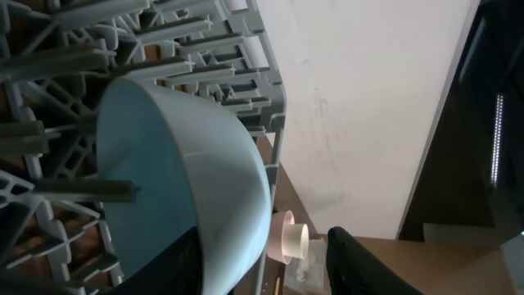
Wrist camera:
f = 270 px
Prompt: Quick sanity check: is the grey lattice dish rack @ (74, 64) closer than 30 cm to the end effector tips?
Response: Yes.

